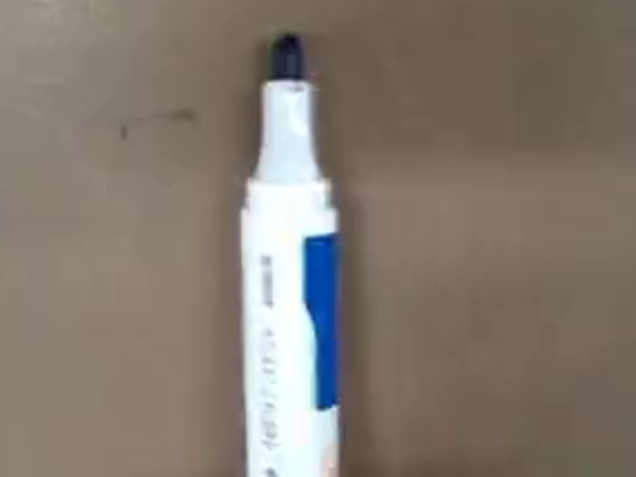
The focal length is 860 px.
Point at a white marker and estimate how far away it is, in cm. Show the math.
Position in the image: (291, 418)
Endpoints: (244, 429), (337, 428)
Apparent span = sqrt((337 - 244)^2 + (429 - 428)^2) = 93 px
Physical span: about 1.5 cm
Depth = focal length * physical span / apparent span = 860 * 1.5 / 93 = 13.9 cm
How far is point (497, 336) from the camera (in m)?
0.15
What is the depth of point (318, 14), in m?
0.13
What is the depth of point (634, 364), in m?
0.15
